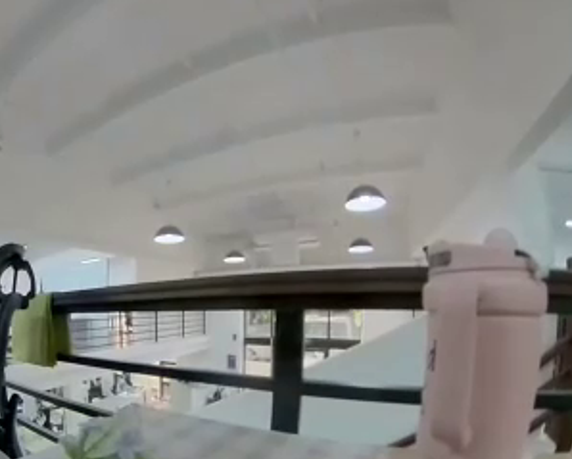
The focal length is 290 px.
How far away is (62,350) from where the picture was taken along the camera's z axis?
782 mm

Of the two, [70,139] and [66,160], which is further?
[66,160]

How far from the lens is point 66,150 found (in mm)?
4118

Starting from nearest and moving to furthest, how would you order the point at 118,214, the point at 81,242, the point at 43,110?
the point at 43,110 < the point at 81,242 < the point at 118,214

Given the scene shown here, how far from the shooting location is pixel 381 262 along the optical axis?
7.161 meters

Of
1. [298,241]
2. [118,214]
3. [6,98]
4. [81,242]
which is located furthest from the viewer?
[298,241]

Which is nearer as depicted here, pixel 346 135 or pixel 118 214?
pixel 346 135

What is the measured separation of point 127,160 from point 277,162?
2.686m

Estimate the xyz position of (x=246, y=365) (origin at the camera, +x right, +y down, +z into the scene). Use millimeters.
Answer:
(-923, 3705, 7420)

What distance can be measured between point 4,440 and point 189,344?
24.378 feet

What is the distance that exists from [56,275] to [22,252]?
691.9cm

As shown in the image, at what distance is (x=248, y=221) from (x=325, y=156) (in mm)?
2760

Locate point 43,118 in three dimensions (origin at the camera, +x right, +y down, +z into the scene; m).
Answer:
(-3.229, -1.921, 3.329)

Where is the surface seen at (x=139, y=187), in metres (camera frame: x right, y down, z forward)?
(-2.897, -1.019, 5.605)

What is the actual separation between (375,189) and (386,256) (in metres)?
3.446

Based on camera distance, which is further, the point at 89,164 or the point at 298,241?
the point at 298,241

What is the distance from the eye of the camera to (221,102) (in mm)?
4110

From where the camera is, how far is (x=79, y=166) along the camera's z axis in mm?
4662

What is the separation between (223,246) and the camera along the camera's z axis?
7.688 metres

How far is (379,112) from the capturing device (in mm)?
4469

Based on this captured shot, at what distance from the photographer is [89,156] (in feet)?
14.689

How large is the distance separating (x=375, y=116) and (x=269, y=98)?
1.495 meters

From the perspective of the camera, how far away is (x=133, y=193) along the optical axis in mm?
5902
